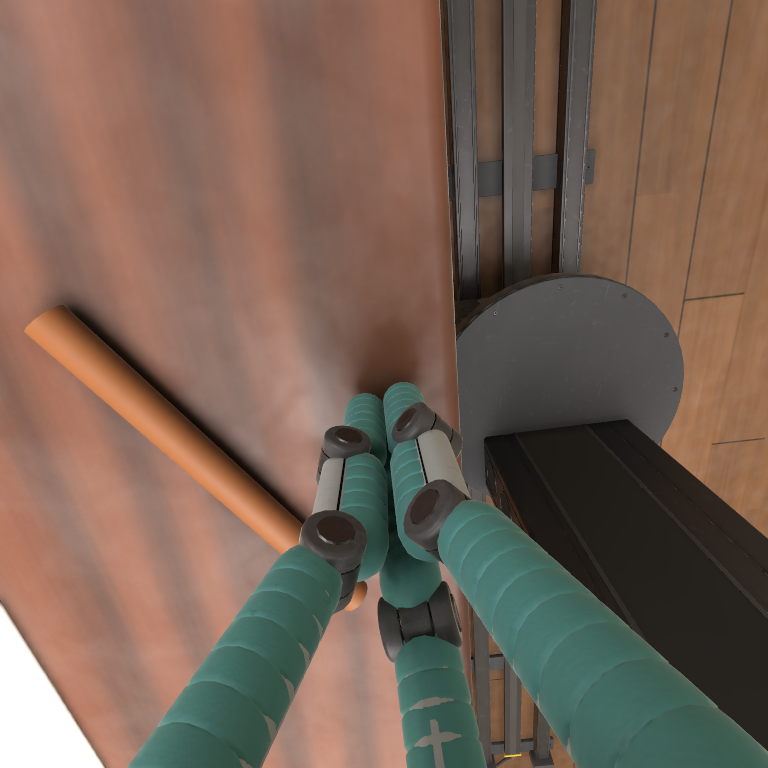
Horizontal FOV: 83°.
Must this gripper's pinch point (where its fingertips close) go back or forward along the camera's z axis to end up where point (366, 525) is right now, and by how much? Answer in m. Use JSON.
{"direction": "back", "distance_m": 0.065}

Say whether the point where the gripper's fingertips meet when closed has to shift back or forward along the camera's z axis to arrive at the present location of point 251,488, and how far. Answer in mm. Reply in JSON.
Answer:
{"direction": "forward", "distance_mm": 21}

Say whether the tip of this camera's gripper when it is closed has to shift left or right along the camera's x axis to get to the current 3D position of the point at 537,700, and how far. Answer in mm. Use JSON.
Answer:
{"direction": "right", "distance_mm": 18}

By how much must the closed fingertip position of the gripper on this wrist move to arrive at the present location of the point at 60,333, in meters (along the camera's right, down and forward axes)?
(-0.117, -0.034, -0.011)

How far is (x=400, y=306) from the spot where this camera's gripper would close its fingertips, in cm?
4.7

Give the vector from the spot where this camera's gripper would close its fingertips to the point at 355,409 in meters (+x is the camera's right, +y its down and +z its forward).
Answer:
(-0.012, -0.007, -0.008)

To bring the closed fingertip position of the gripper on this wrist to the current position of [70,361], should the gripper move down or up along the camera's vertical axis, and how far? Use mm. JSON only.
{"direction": "up", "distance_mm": 24}

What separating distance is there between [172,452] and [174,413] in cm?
1.6

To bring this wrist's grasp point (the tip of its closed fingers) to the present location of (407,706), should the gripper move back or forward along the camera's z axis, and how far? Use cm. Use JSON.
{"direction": "back", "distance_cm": 7.5}

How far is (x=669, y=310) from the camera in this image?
0.95 metres

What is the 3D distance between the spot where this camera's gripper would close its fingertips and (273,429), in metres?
0.06

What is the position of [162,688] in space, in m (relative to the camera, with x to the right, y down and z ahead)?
(-0.129, 0.177, 0.252)

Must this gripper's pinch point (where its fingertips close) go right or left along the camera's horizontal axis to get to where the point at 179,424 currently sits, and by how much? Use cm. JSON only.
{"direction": "left", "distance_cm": 8.4}

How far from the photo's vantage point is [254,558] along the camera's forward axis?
0.709 ft

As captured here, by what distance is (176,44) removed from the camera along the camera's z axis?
0.443 feet

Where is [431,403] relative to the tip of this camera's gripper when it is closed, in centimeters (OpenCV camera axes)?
(1.9, -0.8, 1.9)

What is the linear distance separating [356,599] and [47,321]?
174 millimetres

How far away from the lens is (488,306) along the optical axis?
0.69 metres

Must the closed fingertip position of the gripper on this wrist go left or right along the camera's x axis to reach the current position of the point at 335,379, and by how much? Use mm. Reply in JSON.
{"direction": "left", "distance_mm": 22}
